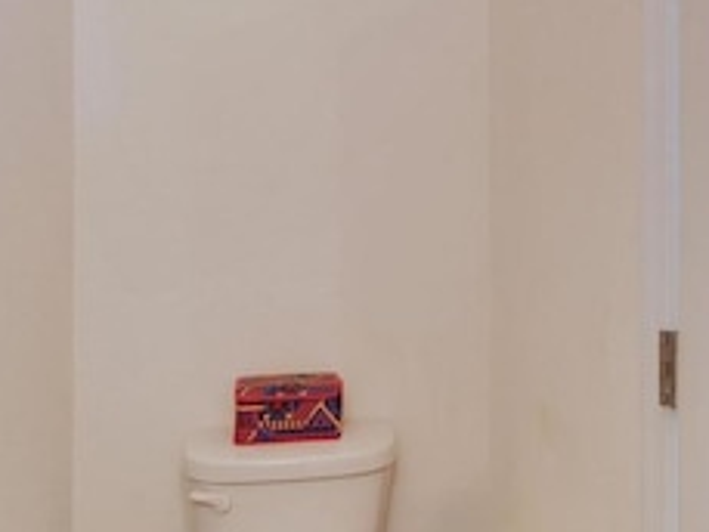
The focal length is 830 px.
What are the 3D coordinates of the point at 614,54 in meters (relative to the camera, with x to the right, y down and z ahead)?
(0.36, -0.29, 1.08)

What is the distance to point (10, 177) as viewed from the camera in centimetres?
138

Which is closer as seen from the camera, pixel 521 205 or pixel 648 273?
pixel 648 273

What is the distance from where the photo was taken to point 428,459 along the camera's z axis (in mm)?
1920

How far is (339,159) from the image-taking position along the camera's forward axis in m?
1.85

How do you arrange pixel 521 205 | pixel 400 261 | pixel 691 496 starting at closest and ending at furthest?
pixel 691 496, pixel 521 205, pixel 400 261

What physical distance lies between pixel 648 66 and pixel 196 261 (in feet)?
3.80

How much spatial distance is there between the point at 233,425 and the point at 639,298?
3.55 ft

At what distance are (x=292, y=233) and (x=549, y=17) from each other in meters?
0.76

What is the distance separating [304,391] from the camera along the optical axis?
1818 mm

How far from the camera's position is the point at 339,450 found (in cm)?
175

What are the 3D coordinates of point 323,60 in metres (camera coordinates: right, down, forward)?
(-0.06, -0.46, 1.82)

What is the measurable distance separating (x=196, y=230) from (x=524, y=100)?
758mm

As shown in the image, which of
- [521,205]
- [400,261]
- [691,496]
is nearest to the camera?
[691,496]

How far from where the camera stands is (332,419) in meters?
1.81

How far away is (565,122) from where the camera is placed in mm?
1310

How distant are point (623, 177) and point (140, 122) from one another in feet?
3.63

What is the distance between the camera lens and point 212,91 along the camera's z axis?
181 cm

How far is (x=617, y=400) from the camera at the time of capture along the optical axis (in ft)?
3.67

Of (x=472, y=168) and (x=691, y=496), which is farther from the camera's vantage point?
(x=472, y=168)

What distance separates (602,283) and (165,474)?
1115 millimetres

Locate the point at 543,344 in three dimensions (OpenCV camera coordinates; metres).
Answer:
(0.35, 0.14, 1.49)
